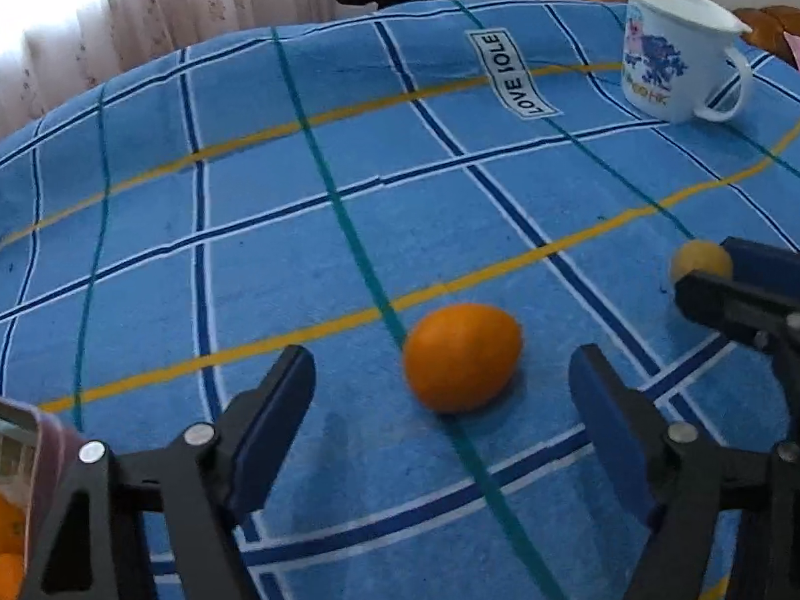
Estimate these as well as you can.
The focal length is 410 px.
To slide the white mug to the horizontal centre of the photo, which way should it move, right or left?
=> left
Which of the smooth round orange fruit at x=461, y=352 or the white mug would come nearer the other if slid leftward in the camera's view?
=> the white mug
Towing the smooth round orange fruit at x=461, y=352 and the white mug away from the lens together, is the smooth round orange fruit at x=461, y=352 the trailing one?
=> yes
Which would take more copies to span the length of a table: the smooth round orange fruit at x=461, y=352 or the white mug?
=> the smooth round orange fruit
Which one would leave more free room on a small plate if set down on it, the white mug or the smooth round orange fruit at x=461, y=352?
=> the smooth round orange fruit
